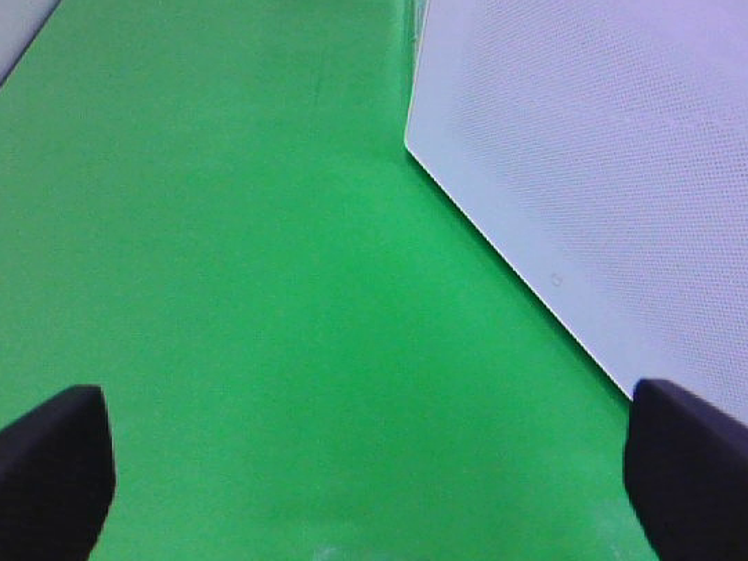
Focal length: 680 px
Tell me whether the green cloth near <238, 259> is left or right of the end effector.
Left
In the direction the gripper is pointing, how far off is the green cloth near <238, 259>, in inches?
13.2 in
